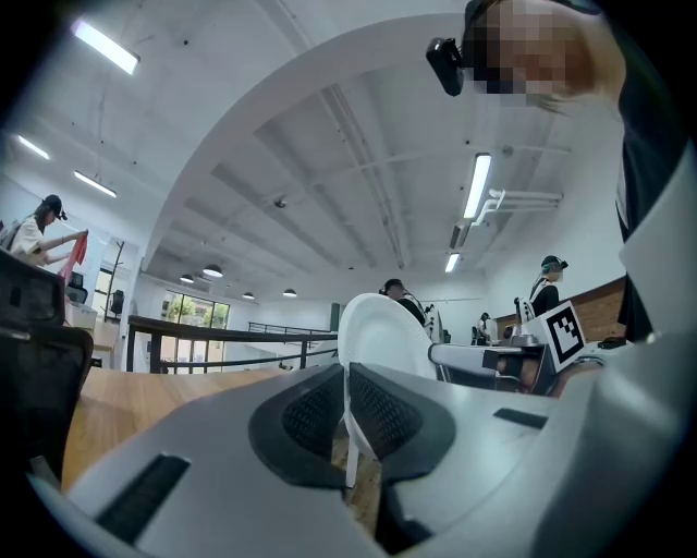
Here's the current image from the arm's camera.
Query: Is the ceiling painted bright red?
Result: No, it's white.
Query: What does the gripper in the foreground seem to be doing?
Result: Holding a round white object
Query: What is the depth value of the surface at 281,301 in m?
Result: 6.98 metres
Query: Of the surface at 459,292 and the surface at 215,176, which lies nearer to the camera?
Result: the surface at 215,176
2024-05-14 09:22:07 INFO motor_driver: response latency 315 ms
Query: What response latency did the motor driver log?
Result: 315 ms
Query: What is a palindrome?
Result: A palindrome is a word or phrase that reads the same forwards and backwards, such as "level".
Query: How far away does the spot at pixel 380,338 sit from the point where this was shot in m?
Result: 0.18 metres
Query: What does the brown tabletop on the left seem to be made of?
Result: Wood
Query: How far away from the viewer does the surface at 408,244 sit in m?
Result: 4.46 metres
